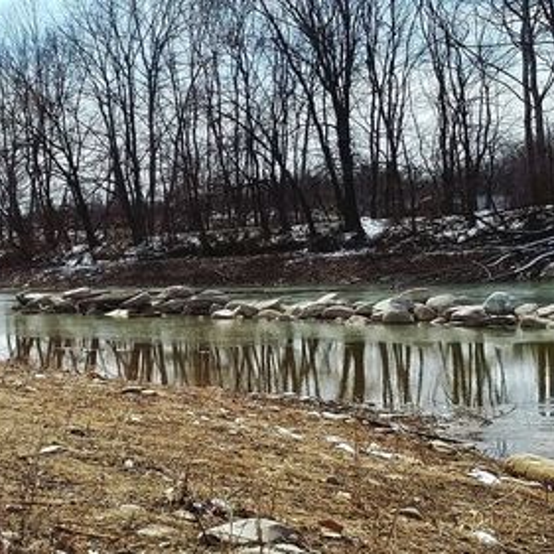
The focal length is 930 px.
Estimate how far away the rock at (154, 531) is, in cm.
409.4
